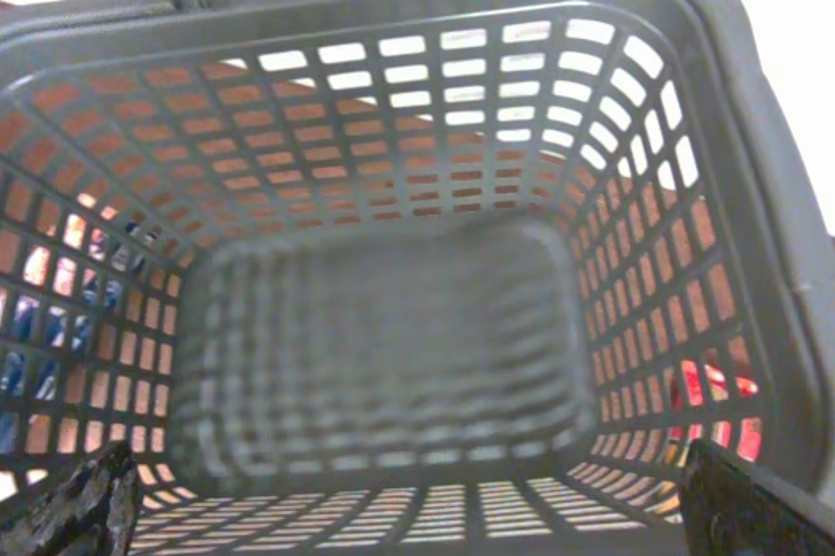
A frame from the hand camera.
how far is the hand from the basket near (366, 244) at the finger tips
(in m) Leave out the unit.
0.41

